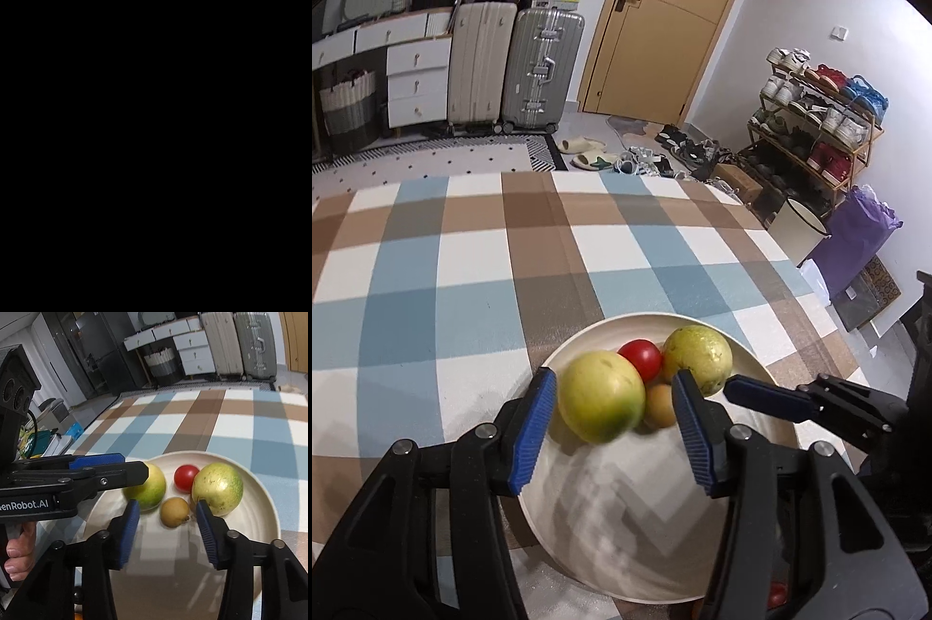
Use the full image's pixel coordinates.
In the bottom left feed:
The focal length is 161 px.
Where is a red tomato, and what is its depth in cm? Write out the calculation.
Position in the image: (185, 477)
Endpoints: (179, 491), (190, 464)
Size in pixels = √((190 - 179)² + (491 - 464)²) = 29 px
Real size ≈ 3.1 cm
Depth = focal length · real size / size in pixels = 161 · 3.1 / 29 = 17.2 cm
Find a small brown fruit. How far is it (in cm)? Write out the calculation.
Position in the image: (174, 512)
Endpoints: (159, 518), (188, 506)
Size in pixels = √((188 - 159)² + (518 - 506)²) = 31 px
Real size ≈ 3.0 cm
Depth = focal length · real size / size in pixels = 161 · 3.0 / 31 = 15.6 cm
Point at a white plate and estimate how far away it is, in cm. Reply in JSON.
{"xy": [259, 519], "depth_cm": 12.6}
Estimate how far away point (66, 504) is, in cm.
6.6
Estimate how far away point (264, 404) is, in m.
0.258
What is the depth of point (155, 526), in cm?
16.6
